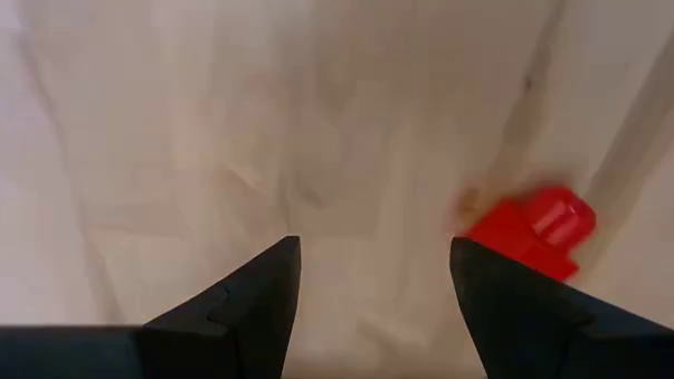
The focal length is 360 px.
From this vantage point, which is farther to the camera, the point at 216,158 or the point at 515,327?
the point at 216,158

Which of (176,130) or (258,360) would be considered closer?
(258,360)

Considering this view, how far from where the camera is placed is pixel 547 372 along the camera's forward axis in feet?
0.208

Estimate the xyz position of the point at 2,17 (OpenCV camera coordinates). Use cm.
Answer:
(-11.9, -6.1, 13.1)

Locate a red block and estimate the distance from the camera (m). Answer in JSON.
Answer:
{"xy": [535, 228], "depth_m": 0.145}

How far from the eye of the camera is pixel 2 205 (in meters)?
0.173

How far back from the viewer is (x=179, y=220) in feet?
0.578

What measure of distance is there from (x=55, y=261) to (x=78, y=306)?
3.5 centimetres

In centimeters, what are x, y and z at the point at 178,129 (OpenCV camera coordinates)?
(-6.6, -2.5, 15.2)

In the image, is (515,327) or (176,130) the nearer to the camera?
(515,327)

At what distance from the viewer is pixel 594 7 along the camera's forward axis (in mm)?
125

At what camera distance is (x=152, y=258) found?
0.189m

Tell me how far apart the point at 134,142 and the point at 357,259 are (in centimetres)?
11.7

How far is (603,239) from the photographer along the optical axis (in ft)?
0.584

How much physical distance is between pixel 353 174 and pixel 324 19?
6.4 centimetres

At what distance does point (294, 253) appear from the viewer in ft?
0.314

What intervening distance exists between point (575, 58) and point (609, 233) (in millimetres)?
94

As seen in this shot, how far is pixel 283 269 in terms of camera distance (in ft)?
0.280
